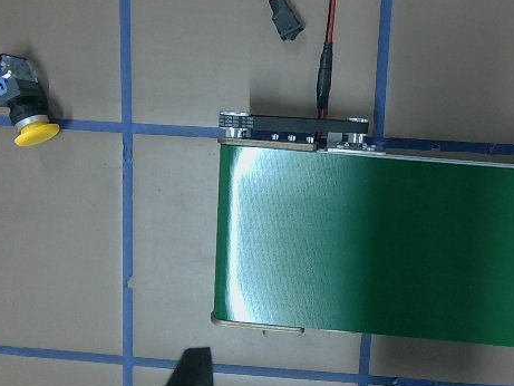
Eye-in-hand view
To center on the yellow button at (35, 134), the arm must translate left.
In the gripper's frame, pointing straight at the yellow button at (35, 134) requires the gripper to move up.
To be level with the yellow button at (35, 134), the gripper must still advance 30.6 centimeters.
